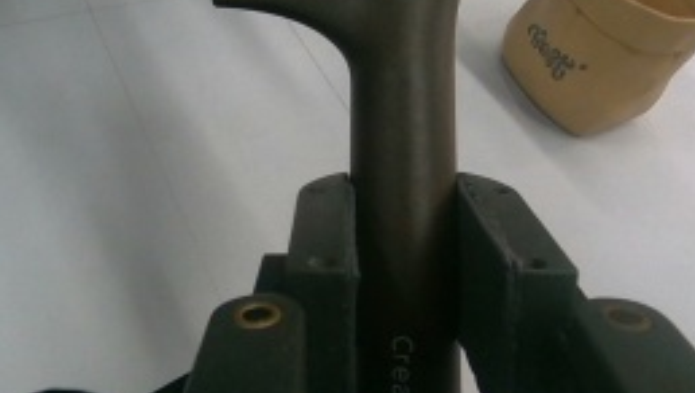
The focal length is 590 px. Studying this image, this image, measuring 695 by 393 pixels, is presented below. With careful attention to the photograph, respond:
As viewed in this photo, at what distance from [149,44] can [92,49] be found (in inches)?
1.02

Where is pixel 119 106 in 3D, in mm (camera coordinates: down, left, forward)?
(-40, 101, 261)

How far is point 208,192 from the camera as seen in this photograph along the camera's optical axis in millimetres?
244

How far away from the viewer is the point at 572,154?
0.294m

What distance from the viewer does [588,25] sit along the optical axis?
26.0 centimetres

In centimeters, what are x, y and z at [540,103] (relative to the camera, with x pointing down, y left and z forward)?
(-4.8, -9.8, 29.9)

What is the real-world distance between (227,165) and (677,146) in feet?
0.773

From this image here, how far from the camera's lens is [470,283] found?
85 millimetres

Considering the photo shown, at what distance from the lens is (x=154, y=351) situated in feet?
0.666

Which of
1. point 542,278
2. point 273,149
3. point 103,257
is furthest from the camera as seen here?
point 273,149

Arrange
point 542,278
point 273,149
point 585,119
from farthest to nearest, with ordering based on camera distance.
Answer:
point 585,119, point 273,149, point 542,278

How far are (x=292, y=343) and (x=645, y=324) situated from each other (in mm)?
41

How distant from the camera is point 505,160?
0.929ft

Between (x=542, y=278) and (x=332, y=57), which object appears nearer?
(x=542, y=278)

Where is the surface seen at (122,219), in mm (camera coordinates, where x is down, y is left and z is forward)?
(9, 88, 230)

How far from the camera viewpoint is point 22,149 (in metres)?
0.240

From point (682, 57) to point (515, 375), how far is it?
0.794ft

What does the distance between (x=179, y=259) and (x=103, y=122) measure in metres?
0.076

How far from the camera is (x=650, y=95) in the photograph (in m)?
0.278

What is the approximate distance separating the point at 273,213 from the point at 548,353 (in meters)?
0.181

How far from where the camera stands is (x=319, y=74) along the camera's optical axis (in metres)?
0.296
